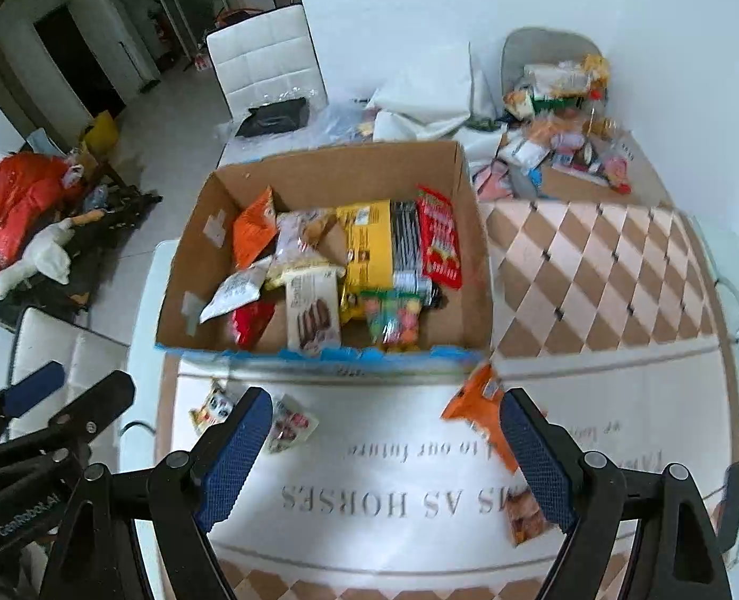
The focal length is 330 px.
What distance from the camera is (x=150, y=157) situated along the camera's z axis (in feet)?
6.31

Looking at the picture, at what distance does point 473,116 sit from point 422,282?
760 mm

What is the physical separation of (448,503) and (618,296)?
0.34 meters

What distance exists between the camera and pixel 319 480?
316mm

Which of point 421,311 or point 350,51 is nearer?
point 421,311

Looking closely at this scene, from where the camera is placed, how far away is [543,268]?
0.38 m

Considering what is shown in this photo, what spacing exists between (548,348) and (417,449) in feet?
0.61

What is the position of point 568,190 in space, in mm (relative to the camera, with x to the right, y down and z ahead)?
(526, -296, 726)

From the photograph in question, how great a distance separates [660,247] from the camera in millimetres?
360

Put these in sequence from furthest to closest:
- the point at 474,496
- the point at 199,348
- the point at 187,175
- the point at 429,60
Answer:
1. the point at 187,175
2. the point at 429,60
3. the point at 199,348
4. the point at 474,496

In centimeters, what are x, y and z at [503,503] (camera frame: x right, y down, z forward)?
(13.9, 21.4, 27.7)

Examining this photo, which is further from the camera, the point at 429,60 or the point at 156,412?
the point at 429,60

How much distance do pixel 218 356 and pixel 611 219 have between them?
1.796ft

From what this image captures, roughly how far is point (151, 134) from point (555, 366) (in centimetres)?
314.7

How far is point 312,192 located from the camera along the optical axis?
42.5cm

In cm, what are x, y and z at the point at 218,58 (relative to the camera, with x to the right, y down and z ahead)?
(-56.8, -89.0, 87.5)

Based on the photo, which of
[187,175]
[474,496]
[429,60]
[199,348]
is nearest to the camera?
[474,496]

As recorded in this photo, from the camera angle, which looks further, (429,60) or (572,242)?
(429,60)

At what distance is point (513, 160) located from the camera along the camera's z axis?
2.602 ft

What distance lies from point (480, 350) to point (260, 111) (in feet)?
3.95

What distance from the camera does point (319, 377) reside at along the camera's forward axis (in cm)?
36.4

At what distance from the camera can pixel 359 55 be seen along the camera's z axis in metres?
0.82

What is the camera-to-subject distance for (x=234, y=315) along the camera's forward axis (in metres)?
0.36
